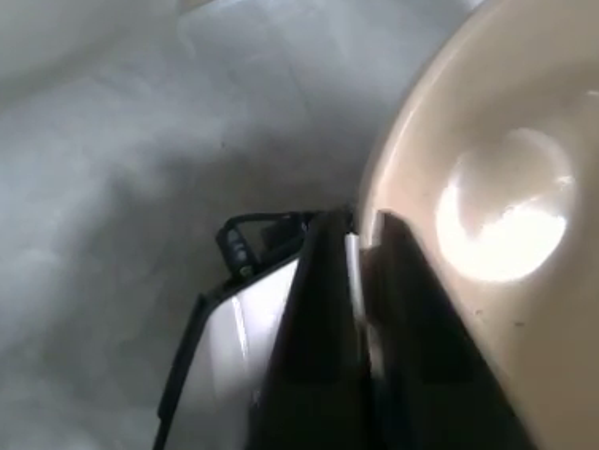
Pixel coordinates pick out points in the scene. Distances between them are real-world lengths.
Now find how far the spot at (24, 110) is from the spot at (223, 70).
Approx. 22.8 cm
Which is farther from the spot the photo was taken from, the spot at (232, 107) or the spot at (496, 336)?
The spot at (232, 107)
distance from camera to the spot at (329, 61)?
Approx. 66.9 cm
